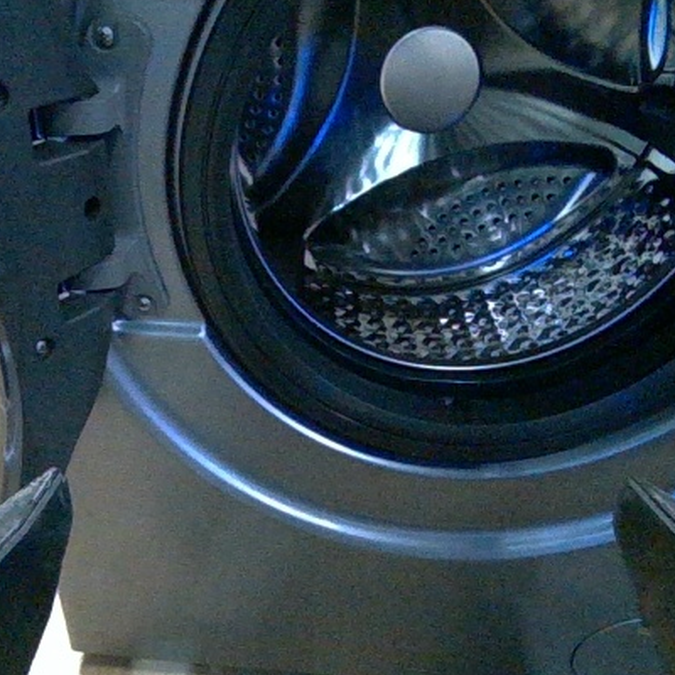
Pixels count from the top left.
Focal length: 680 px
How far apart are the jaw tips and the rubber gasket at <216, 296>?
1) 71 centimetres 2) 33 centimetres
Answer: 2)
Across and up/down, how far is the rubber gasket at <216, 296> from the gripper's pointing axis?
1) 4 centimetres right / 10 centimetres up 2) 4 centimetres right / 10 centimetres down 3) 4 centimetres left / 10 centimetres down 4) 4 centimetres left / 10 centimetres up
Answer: 3)
